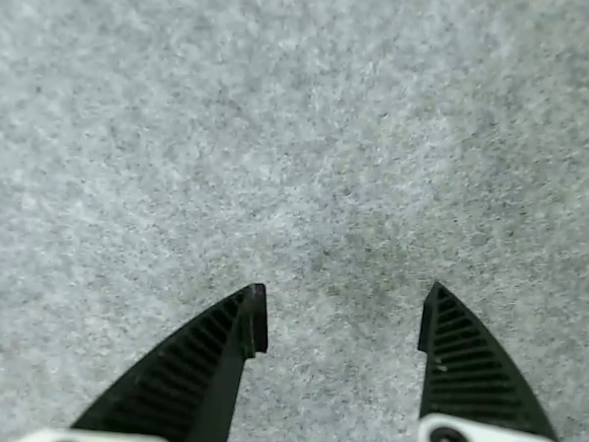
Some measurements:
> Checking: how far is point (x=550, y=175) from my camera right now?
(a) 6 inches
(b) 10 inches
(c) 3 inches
(a) 6 inches
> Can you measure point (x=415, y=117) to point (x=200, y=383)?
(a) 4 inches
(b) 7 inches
(a) 4 inches
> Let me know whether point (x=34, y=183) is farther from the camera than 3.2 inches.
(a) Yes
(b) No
(a) Yes
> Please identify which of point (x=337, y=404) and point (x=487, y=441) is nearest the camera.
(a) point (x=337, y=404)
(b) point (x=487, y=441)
(b) point (x=487, y=441)
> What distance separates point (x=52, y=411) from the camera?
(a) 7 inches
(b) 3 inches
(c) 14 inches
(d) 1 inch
(a) 7 inches
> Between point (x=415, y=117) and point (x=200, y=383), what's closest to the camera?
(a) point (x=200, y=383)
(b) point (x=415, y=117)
(a) point (x=200, y=383)
